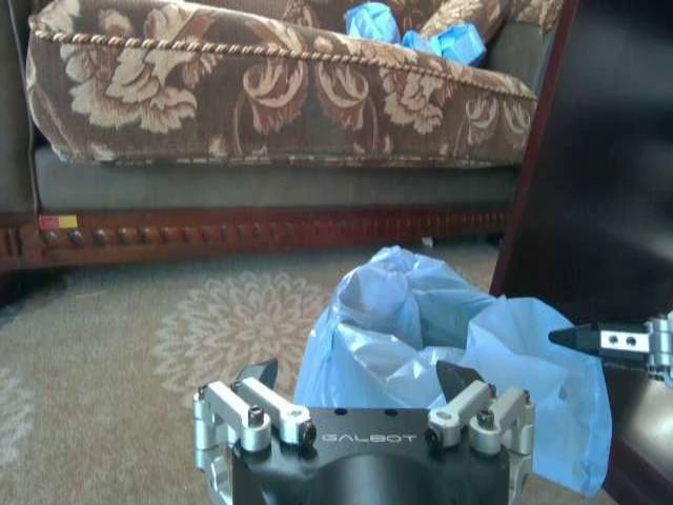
Q: what is distance of the bag near (443, 325) to the camera
[centimetres] Round it.
A: Approx. 42 centimeters.
Q: Which is more close to camera, pixel (347, 27) or pixel (270, 480)?
A: Pixel (270, 480).
Q: What's the camera depth reading for pixel (569, 82) (centimetres)? Round it.
A: Approx. 62 centimeters.
Q: From where this photo was taken, how far away is pixel (106, 114) (centimetres)? Round it.
A: Approx. 57 centimeters.
Q: Judging by depth only, is pixel (395, 162) nearer to the viewer than pixel (267, 129)? (yes/no)
A: No.
Q: Pixel (94, 178) — depth (centimetres)? Round it.
A: Approx. 65 centimeters.
